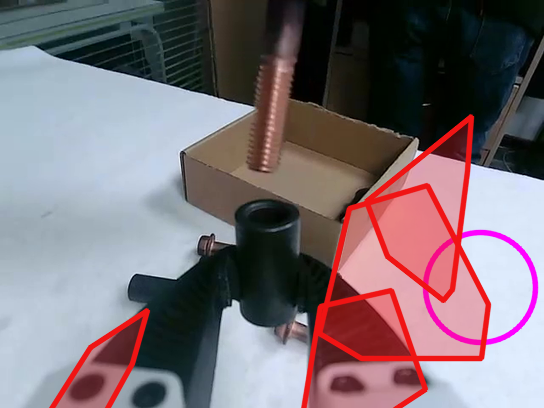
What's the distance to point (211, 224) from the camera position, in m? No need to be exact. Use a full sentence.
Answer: From the viewpoint of this photo, point (211, 224) is 0.33 metres away.
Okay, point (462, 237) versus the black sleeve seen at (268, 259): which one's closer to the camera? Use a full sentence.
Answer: Between point (462, 237) and the black sleeve seen at (268, 259), the lens is nearest to the black sleeve seen at (268, 259).
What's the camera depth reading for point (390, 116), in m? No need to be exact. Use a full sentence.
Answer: Point (390, 116) sits 1.12 metres from the camera.
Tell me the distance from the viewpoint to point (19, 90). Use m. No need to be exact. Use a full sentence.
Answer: Measured from the camera, point (19, 90) is 0.51 metres away.
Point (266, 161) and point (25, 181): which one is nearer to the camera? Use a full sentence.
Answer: Between point (266, 161) and point (25, 181), the one closer to the camera is point (266, 161).
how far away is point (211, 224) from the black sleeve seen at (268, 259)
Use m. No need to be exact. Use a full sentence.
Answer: As the crow flies, the black sleeve seen at (268, 259) to point (211, 224) is 0.21 metres.
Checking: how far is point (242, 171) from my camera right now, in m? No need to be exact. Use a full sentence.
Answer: The range from the camera to point (242, 171) is 0.42 metres.
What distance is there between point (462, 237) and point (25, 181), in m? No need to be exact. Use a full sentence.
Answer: Taking depth into account, point (462, 237) and point (25, 181) are 0.41 metres apart.
